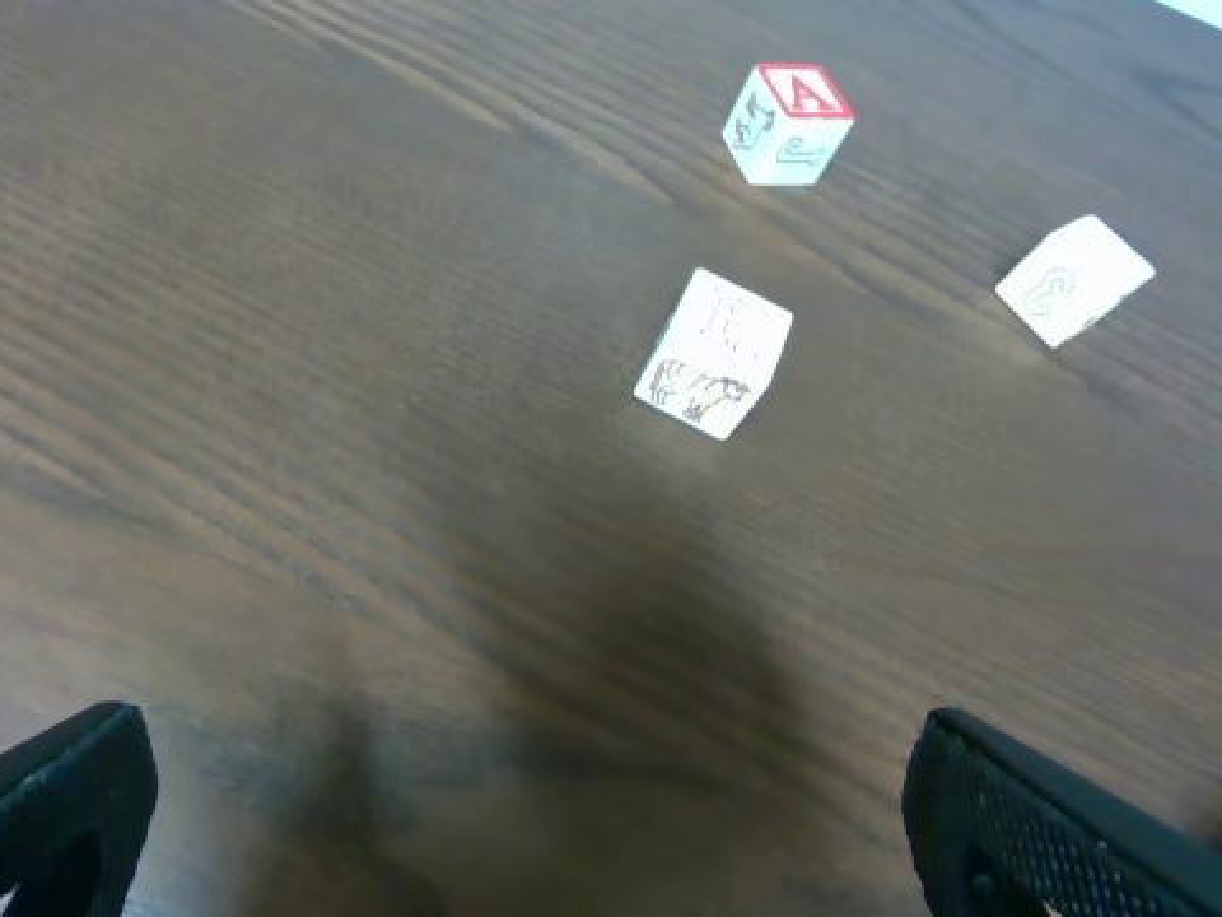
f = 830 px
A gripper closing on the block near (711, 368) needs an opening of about 32 millimetres.
